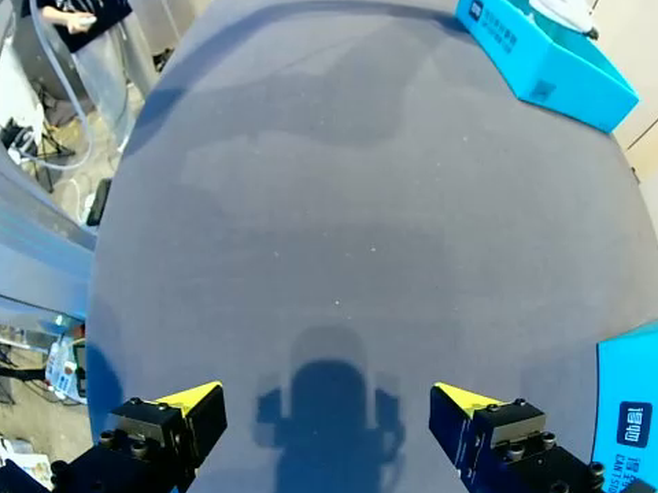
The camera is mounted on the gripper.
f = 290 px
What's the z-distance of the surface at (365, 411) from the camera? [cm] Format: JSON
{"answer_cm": 22.5}

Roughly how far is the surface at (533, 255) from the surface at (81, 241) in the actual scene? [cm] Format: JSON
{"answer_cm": 87.9}

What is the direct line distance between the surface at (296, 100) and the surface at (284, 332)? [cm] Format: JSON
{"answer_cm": 30.0}

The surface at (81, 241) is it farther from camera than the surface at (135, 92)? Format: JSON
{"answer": false}

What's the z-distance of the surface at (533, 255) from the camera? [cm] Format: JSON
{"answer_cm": 27.6}

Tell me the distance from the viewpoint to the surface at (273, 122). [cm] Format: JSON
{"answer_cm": 34.5}

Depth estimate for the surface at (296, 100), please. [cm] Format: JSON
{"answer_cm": 36.0}

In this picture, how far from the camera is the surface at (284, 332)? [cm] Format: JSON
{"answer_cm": 25.3}

